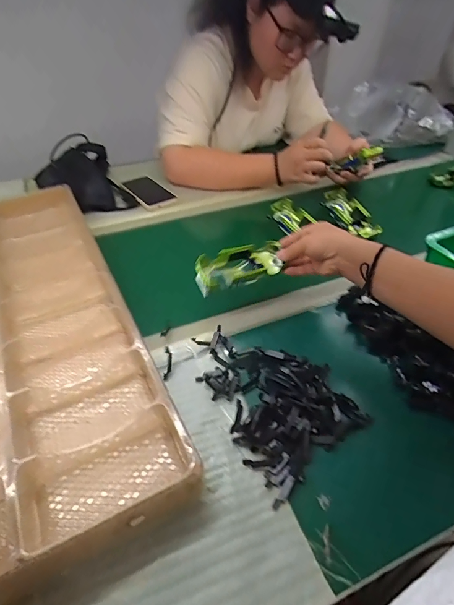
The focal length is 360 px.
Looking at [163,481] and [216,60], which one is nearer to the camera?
[163,481]

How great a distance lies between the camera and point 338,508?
0.341m

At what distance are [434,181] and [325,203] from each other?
1.145 feet

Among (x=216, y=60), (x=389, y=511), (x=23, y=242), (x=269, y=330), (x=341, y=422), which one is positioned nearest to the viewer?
(x=389, y=511)

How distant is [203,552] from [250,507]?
0.182 feet

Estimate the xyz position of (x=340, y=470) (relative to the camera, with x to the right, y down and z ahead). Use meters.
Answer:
(0.116, 0.172, 0.366)

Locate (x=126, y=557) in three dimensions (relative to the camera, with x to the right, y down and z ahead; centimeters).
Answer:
(-8.8, 22.3, 31.3)

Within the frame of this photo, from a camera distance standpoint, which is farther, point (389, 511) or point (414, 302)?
point (414, 302)

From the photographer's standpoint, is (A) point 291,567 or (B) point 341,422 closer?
(A) point 291,567

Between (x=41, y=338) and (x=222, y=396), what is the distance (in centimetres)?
26.1

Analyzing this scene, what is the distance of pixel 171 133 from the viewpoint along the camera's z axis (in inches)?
31.64

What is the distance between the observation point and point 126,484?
1.149ft

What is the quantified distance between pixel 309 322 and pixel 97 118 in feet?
5.145

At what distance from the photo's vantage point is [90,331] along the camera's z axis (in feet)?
1.627

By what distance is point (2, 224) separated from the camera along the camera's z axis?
0.659m

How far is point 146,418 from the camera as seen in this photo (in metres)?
0.401

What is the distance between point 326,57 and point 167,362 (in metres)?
0.951

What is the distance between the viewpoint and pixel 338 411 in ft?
1.344

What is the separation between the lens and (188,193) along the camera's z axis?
794mm

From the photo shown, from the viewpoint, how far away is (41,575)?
10.97 inches

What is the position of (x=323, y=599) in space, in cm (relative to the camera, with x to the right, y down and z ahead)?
(7.9, 24.2, 29.0)

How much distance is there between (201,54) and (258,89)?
0.175 meters

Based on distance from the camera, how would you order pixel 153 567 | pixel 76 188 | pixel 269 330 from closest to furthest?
pixel 153 567
pixel 269 330
pixel 76 188
